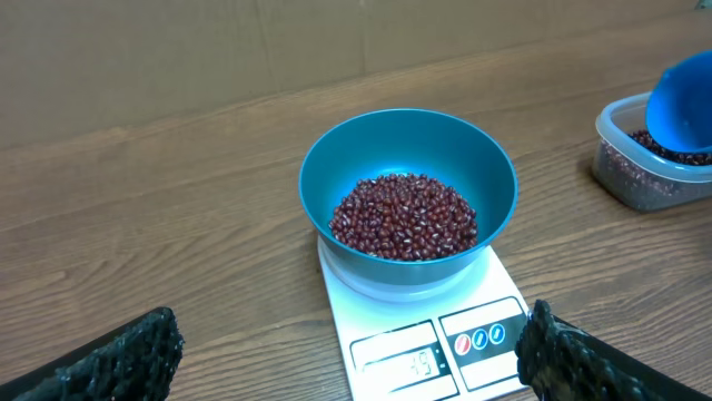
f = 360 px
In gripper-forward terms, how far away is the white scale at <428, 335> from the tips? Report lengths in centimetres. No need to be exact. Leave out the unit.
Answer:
13
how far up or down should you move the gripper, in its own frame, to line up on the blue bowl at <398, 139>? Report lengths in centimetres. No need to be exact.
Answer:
3 down
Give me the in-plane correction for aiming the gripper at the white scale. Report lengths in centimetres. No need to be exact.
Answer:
6 right, 14 down
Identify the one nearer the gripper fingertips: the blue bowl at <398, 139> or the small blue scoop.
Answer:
blue bowl
